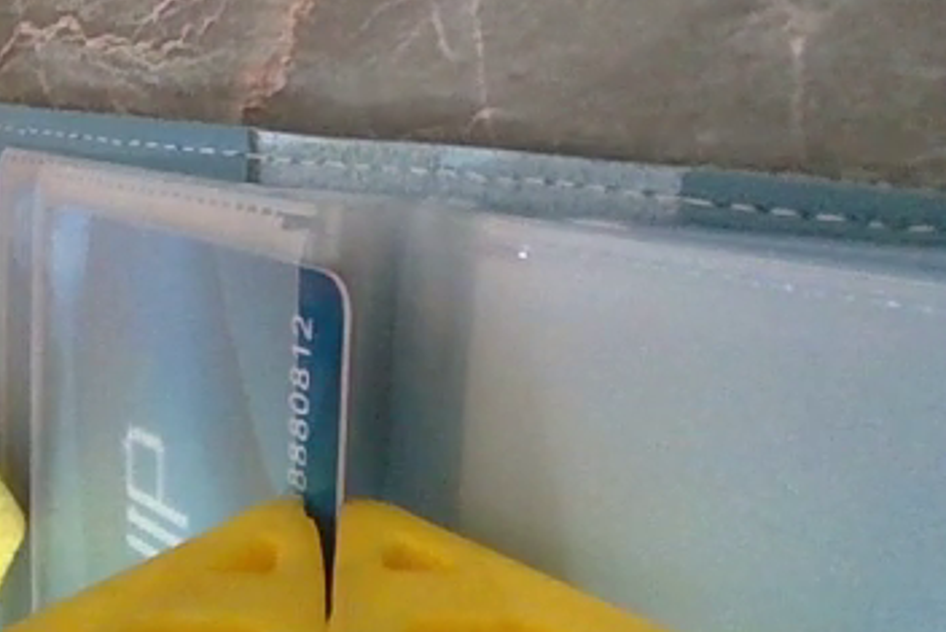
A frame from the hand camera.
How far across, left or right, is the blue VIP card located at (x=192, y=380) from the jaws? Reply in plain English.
I need to move sideways to line up with the blue VIP card located at (x=192, y=380), and the move is 1.5 centimetres left.

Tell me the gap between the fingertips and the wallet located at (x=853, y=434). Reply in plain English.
From the fingertips, the distance to the wallet located at (x=853, y=434) comes to 4.4 centimetres.

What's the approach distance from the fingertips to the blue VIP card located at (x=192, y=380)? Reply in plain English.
The remaining forward travel before the fingers are even with the blue VIP card located at (x=192, y=380) is 1.9 centimetres.

